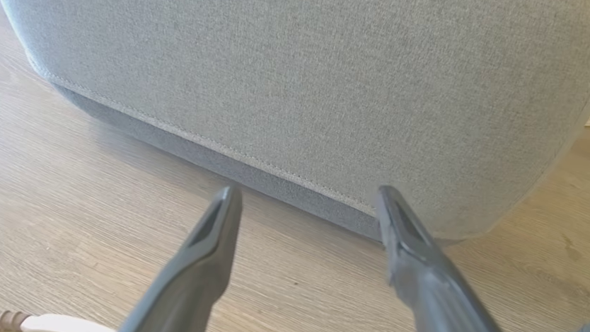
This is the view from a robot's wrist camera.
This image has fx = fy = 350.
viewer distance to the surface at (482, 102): 22.0 cm
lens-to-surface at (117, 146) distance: 49.3 cm
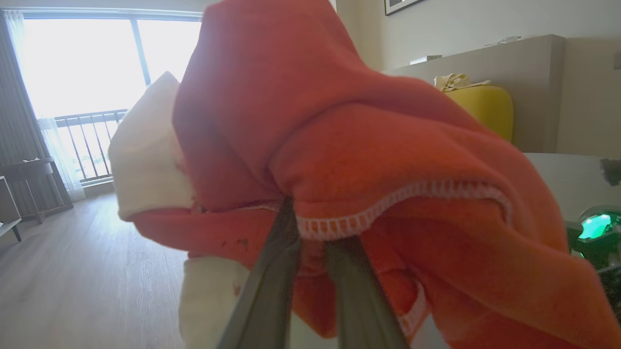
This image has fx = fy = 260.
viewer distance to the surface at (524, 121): 115.1 cm
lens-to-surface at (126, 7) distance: 255.7 cm
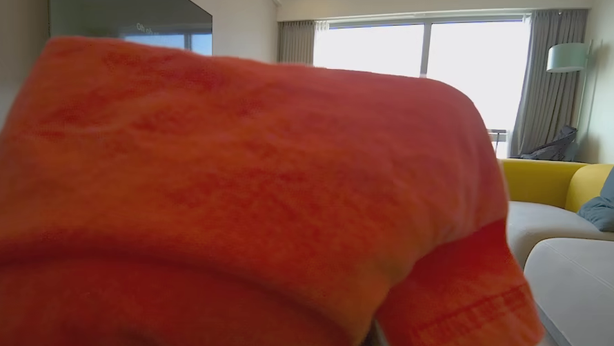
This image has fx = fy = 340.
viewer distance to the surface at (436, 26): 327.8 cm
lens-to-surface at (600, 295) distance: 86.1 cm
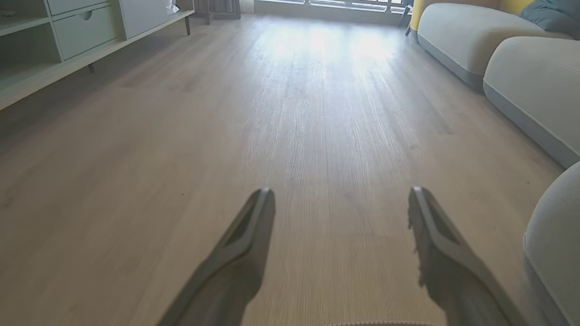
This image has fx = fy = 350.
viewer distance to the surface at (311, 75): 179.0 cm
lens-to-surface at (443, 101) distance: 152.9 cm
